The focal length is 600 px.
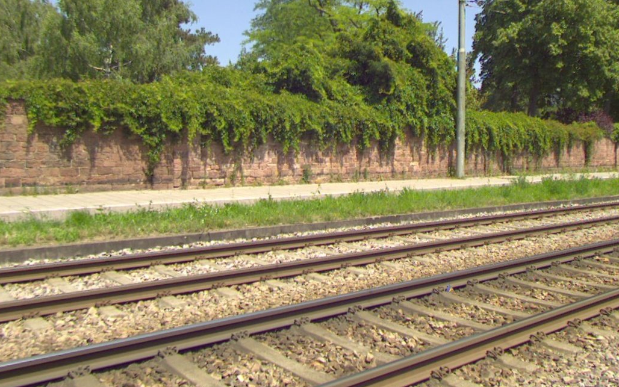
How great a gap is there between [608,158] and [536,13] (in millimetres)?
9311

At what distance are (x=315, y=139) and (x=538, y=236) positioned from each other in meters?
9.15

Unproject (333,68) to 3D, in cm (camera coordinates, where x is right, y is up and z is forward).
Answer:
(89, 445, 2194)

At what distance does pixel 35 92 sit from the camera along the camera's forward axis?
42.1 feet

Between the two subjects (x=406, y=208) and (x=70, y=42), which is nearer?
(x=406, y=208)

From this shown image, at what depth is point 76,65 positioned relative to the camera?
30041mm

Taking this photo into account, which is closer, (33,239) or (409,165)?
(33,239)

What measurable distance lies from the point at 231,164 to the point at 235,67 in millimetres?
3836

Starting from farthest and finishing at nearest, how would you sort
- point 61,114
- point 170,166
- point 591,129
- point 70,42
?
1. point 591,129
2. point 70,42
3. point 170,166
4. point 61,114

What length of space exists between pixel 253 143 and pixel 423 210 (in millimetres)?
6170

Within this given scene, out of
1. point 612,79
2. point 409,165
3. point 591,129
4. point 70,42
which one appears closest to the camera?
point 409,165

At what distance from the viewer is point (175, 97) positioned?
580 inches

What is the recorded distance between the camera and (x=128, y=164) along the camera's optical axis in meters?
14.4

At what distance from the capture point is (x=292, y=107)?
17454mm

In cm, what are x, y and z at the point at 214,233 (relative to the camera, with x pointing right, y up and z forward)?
(-145, -58, 922)

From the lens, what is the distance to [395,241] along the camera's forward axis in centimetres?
1011

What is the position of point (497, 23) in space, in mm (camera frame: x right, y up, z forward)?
(12365, 10703, 38652)

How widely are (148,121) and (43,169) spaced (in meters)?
2.63

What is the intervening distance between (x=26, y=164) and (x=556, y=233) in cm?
1089

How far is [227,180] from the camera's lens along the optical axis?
1637 centimetres

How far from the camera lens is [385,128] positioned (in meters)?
20.4

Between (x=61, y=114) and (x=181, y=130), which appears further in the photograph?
(x=181, y=130)

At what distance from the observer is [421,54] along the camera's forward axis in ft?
71.9
